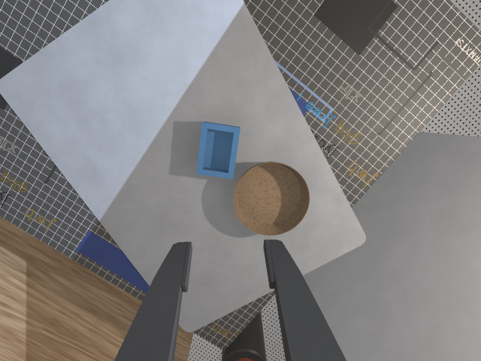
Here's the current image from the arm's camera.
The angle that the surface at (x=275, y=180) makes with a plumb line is 90°.
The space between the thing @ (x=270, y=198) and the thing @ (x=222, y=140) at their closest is 0.009 meters.
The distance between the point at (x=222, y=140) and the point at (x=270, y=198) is 0.127 meters.
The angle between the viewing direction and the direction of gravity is 14°.
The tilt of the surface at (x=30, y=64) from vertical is 89°.
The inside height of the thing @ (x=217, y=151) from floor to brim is 0.019 meters.
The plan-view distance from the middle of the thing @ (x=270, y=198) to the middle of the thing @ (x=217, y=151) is 0.113 meters.
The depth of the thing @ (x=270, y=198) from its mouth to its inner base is 0.032 meters.
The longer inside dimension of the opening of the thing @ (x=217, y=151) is 0.062 meters.
